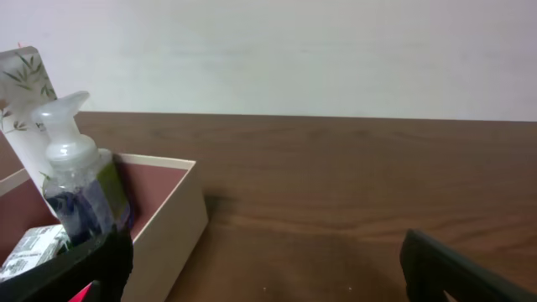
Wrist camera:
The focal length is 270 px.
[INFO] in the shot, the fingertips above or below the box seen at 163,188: below
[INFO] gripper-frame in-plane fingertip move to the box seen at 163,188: left by 123 millimetres, down by 103 millimetres
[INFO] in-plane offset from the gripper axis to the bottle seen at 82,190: left by 175 millimetres, down by 70 millimetres
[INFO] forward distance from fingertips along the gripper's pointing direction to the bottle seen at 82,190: 144 millimetres
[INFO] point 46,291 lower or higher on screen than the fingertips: lower
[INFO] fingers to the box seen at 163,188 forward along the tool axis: 200 millimetres
